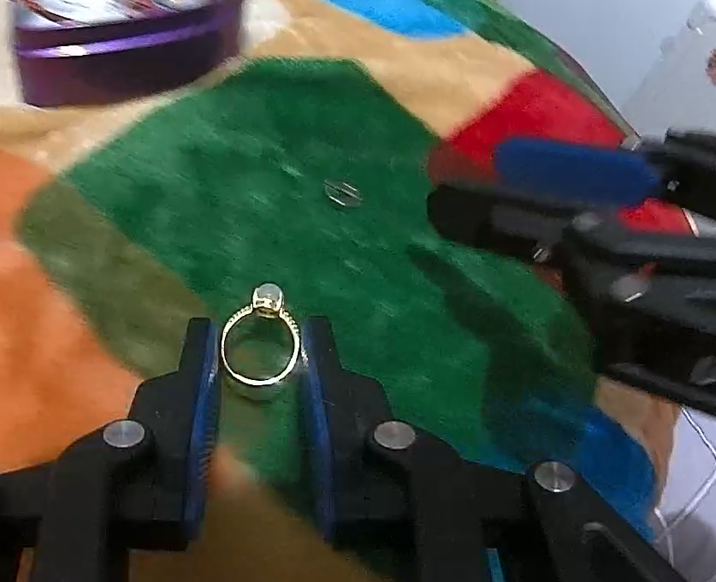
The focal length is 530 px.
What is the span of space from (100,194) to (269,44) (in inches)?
4.18

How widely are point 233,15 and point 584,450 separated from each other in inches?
7.86

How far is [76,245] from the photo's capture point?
13.4cm

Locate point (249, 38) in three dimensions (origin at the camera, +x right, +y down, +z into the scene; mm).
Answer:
(-45, -110, 207)

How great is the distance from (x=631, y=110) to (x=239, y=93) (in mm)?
819

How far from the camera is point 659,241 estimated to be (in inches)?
3.87

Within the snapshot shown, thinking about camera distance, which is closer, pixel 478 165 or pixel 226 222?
pixel 226 222

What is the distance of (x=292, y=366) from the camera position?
5.11 inches

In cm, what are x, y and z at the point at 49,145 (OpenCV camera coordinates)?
(-10.5, -4.7, 15.2)

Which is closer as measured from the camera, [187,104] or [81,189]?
[81,189]

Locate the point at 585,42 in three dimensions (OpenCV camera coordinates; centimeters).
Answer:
(54.2, -52.7, 102.1)

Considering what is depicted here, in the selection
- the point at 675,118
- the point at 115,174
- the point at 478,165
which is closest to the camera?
the point at 115,174

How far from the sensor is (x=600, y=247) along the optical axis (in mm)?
103

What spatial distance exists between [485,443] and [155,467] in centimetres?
9.5

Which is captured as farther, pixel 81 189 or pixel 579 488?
pixel 81 189

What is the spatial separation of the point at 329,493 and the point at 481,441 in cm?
7.5

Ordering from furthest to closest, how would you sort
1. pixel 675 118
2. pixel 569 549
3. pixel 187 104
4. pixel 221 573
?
pixel 675 118 → pixel 187 104 → pixel 221 573 → pixel 569 549

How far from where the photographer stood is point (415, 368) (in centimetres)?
14.9

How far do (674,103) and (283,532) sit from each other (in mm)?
866

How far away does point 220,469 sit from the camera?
0.113 m

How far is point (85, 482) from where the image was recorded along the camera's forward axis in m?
0.067

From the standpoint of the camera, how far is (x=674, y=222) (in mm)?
234

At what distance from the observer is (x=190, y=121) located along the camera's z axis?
173 millimetres
